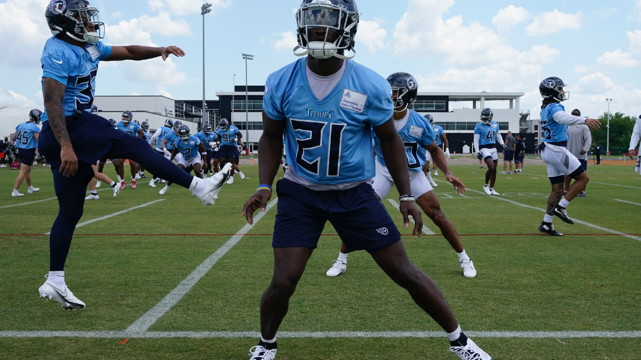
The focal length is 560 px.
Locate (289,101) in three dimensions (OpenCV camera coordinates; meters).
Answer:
(-0.17, -0.42, 3.03)

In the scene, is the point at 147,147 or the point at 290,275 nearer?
the point at 290,275

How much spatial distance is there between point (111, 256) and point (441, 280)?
12.0 ft

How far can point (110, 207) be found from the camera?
457 inches

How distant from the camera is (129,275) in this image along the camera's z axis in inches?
211

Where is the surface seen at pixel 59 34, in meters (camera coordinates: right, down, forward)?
(-1.85, -1.03, 3.99)

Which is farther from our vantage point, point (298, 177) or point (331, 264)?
point (331, 264)

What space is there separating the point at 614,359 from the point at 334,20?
8.05 feet

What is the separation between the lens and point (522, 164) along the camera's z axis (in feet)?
111

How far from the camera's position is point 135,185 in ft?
56.6

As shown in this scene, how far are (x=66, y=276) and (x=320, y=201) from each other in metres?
3.30

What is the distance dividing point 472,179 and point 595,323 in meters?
18.5

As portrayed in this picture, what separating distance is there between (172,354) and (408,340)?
57.3 inches

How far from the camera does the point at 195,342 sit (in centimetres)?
351

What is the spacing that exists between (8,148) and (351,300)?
125 feet

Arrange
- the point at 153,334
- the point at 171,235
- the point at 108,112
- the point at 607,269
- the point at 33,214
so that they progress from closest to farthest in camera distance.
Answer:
the point at 153,334
the point at 607,269
the point at 171,235
the point at 33,214
the point at 108,112

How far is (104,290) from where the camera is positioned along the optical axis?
4.77m

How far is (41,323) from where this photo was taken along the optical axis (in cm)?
385

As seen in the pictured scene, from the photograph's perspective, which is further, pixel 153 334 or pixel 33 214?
pixel 33 214

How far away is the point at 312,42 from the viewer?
2.85 metres

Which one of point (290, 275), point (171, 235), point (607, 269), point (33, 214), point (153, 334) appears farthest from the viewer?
point (33, 214)

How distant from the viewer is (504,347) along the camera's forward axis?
339 cm

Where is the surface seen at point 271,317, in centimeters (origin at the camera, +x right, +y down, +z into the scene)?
(-27, 76, 310)
